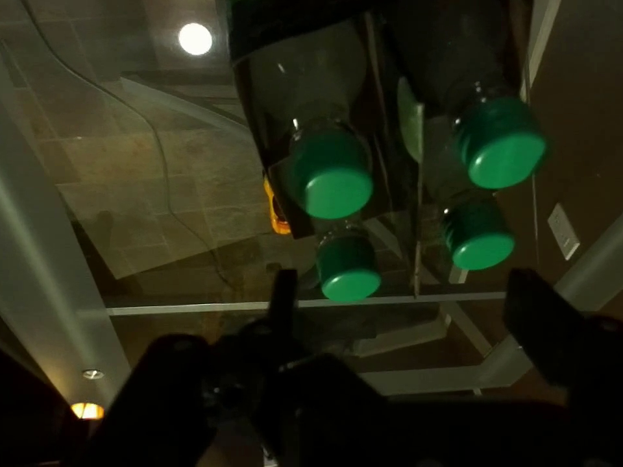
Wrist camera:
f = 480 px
The distance between the lens and the point at (x=288, y=62) is 16.1 cm.
The range from the camera to the point at (x=411, y=119) is 17.0 cm.
The segment joining the point at (x=241, y=286) and the point at (x=28, y=151) has a length of 24.7 cm.
From where the picture was taken, the point at (x=241, y=286) is about 52.7 cm away.
